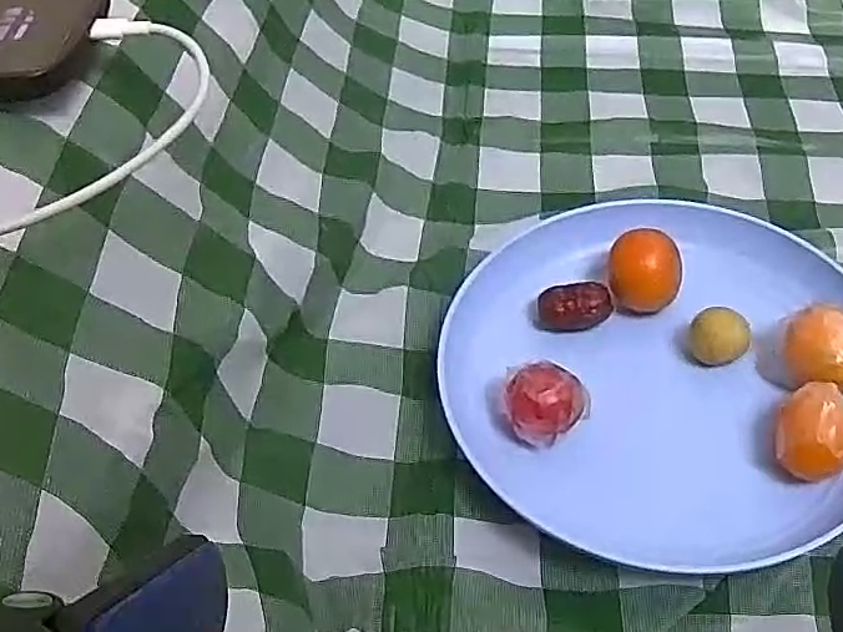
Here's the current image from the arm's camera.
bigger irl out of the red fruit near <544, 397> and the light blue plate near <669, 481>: the light blue plate
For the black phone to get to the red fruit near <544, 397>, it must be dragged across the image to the right.
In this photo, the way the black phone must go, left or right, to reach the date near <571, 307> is right.
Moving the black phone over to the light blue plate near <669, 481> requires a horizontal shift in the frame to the right.
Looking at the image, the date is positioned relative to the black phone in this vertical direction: down.
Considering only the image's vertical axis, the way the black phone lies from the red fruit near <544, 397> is up.
